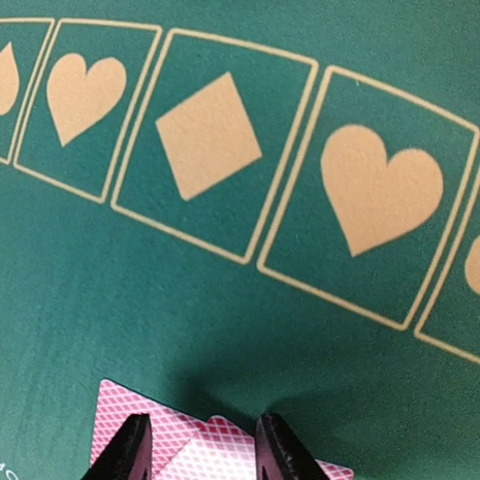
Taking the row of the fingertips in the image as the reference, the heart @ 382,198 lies above it.
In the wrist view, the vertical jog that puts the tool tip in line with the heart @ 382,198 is 6.7 centimeters up.
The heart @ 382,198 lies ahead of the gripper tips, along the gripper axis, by 1.1 centimeters.
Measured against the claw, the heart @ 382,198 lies right.
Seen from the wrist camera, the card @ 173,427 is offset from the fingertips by 0.9 centimeters to the left.
